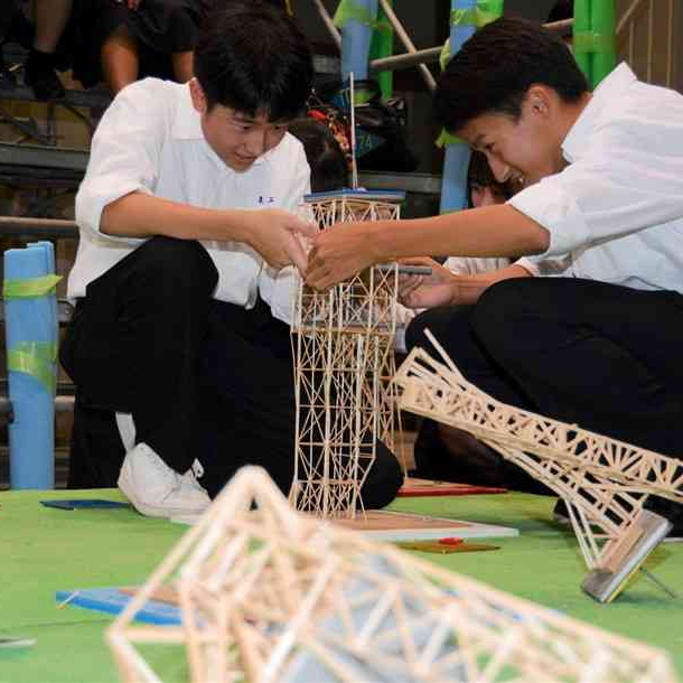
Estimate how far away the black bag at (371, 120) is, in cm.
360.5
